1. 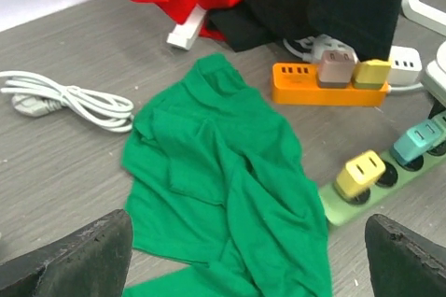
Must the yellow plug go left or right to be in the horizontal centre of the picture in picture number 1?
left
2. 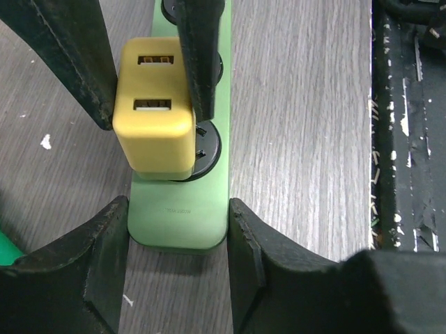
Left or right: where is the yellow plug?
left
